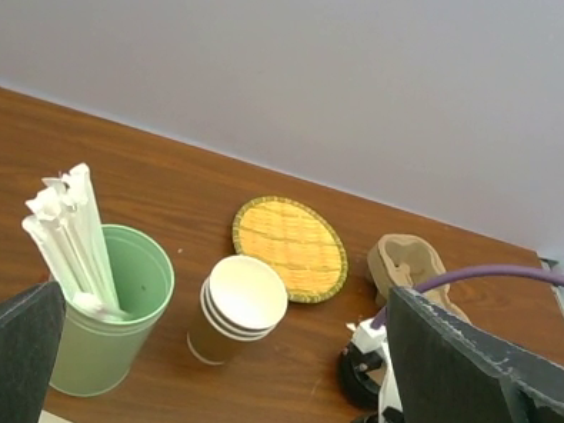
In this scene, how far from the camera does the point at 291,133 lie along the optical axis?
86.5 cm

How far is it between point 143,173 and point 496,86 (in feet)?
1.715

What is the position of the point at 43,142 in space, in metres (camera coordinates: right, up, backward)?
(-0.323, 0.094, -0.735)

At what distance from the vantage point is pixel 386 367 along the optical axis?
0.394 metres

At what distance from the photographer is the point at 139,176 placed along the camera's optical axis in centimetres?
77.4

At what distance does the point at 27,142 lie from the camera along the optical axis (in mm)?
724

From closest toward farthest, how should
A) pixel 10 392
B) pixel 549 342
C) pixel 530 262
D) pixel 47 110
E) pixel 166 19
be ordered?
pixel 10 392 < pixel 166 19 < pixel 47 110 < pixel 549 342 < pixel 530 262

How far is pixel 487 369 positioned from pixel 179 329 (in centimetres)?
59.1

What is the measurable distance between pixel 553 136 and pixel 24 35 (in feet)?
2.612

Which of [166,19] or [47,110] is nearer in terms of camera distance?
[166,19]

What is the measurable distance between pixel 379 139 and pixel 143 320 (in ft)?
1.756

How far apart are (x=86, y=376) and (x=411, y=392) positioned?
465 millimetres

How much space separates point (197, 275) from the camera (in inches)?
28.07

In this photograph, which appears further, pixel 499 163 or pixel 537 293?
pixel 537 293

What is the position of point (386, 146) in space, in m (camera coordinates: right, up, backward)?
(0.164, 0.103, -0.892)

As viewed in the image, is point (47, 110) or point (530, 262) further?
point (530, 262)

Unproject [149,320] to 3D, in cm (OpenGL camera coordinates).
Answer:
(-11.5, -9.4, -47.6)

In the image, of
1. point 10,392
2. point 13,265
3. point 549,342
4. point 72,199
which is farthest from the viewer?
point 549,342

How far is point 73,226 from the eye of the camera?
44.1cm

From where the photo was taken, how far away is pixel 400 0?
28.05 inches

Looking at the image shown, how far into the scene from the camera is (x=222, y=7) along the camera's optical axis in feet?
2.319

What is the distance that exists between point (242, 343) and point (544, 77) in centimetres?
57.8

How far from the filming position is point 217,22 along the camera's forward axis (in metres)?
0.720
